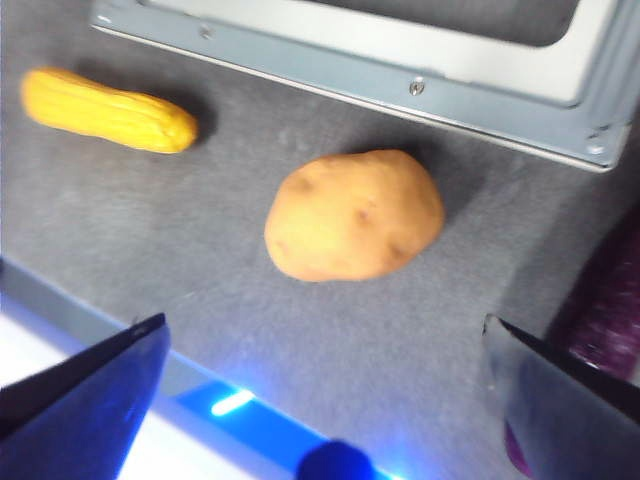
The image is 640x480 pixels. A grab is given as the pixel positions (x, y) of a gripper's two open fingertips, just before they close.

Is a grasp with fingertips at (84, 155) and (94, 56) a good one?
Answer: Yes

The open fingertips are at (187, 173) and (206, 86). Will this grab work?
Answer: No

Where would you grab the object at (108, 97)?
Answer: [[119, 158], [132, 76]]

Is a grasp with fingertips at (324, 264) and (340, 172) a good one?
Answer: No

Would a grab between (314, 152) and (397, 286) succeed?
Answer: Yes

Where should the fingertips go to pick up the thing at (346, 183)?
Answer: [[348, 135], [361, 298]]

